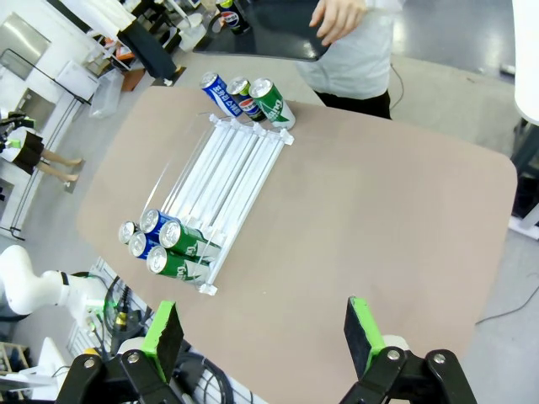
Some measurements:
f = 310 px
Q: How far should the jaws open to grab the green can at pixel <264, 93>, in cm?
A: Close to 4.9 cm.
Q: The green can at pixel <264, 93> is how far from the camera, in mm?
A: Looks like 566 mm.
